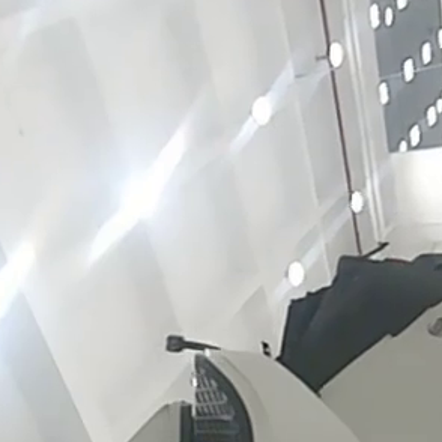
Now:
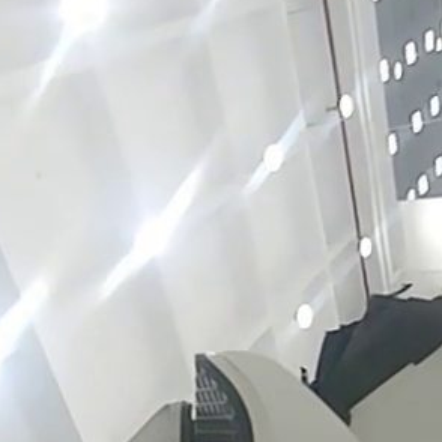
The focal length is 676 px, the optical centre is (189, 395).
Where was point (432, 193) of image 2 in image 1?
[424, 144]
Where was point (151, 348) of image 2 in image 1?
[141, 311]
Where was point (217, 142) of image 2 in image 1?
[204, 95]
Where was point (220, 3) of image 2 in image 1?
out of view
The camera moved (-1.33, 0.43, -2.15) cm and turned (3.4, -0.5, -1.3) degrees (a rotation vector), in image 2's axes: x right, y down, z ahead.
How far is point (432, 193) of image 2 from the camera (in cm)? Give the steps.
Match in image 1: (424, 144)
Lens distortion: small
With the camera's turn undone = (424, 144) rotated by (-3.4, 0.5, 1.3) degrees = (431, 193)
Shift in x = 431 - 432 = -1 px, too small to triangulate
Estimated depth ~ 731.7 cm
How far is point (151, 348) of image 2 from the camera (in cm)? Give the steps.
Match in image 1: (141, 311)
Lens distortion: small
With the camera's turn undone = (141, 311) rotated by (-3.4, 0.5, 1.3) degrees = (149, 351)
Shift in y = 351 - 348 = 3 px, too small to triangulate
Estimated depth ~ 589.7 cm
